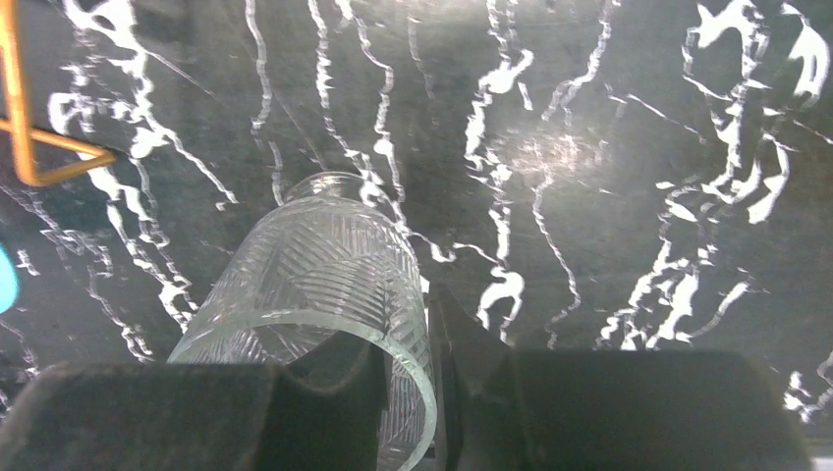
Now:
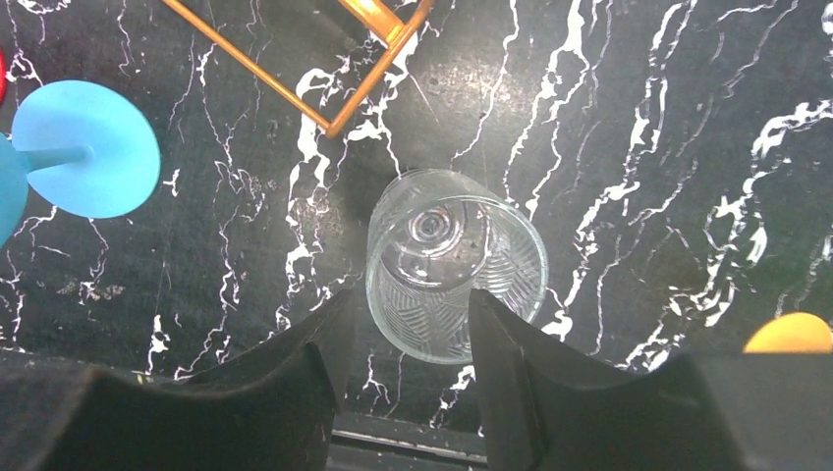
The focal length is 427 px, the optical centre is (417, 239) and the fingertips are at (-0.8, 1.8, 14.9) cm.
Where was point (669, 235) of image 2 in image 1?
[622, 110]
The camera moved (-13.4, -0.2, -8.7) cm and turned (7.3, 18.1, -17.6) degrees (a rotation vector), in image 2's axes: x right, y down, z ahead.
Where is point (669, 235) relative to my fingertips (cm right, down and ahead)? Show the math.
Same point in image 1: (622, 110)
Lens distortion: small
Corrected for the turn = (622, 110) rotated by (-7.3, -18.1, 17.6) degrees = (490, 217)
Parallax in x = 490 − 669 = -179 px
Pixels from centre = 490 − 417 = 73 px
Depth = (focal length × move right − pixels from centre × move ahead) ÷ parallax = (427 × (-13.4) − 73 × (-8.7)) ÷ (-179) = (-5721.8 − (-635.1)) ÷ (-179) = -5086.7 ÷ (-179) = 28.4 cm
Right of the camera = (x − centre x) × depth ÷ focal length = (669 − 417) × 28.4 ÷ 427 = 16.8 cm
Down from the camera = (y − centre y) × depth ÷ focal length = (235 − 239) × 28.4 ÷ 427 = -0.3 cm
From the fingertips = (right, down, depth) − fingertips = (16.8, -0.3, 28.4) − (-0.8, 1.8, 14.9) = (17.6, -2.1, 13.5) cm
Would closing now pinch that exact spot? no
